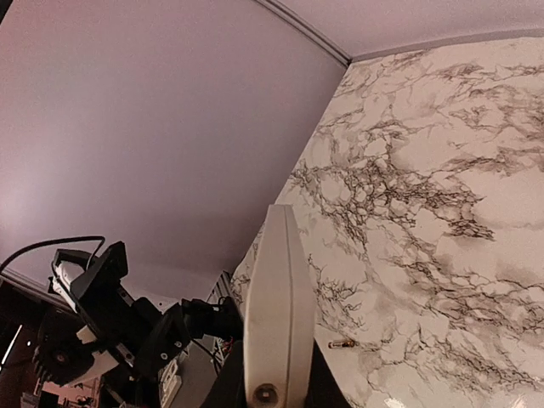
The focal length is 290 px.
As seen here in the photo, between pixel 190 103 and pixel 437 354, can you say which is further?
pixel 190 103

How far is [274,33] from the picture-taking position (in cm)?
72.0

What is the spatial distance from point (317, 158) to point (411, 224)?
339mm

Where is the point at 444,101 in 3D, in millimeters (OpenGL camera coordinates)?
(291, 162, -394)

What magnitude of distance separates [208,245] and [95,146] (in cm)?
40.7

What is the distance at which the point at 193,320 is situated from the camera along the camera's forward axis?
56.7 centimetres

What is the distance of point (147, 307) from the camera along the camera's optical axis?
11.09 inches

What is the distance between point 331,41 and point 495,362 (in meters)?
0.83

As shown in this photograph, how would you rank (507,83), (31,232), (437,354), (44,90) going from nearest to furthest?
(437,354), (507,83), (44,90), (31,232)

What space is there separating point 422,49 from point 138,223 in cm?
79.2

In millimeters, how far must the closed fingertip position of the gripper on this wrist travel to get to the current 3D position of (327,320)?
375

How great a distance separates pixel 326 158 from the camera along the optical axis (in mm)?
638

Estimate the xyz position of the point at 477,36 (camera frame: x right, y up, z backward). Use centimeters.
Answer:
(37.6, 29.2, -36.7)

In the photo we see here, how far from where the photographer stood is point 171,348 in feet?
0.82

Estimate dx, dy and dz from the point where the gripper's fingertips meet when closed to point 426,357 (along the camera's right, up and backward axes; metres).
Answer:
(0.182, -0.126, -0.174)

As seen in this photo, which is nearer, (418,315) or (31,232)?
(418,315)

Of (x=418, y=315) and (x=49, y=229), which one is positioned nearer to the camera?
(x=418, y=315)

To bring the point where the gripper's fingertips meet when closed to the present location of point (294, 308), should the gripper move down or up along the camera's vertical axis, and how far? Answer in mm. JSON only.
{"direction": "up", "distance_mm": 29}

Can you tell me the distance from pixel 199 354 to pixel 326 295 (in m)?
0.51

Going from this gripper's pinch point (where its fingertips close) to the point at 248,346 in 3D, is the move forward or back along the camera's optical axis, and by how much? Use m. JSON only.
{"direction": "back", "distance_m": 0.037}

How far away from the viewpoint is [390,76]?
55.1cm

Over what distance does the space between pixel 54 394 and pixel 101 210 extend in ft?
11.05

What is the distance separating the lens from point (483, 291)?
24.5cm

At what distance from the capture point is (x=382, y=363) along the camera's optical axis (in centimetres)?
31.1

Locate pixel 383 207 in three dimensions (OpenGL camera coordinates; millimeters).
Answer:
(186, -9, -434)

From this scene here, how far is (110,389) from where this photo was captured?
2590mm

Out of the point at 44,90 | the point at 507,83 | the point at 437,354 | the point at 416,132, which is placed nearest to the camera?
the point at 437,354
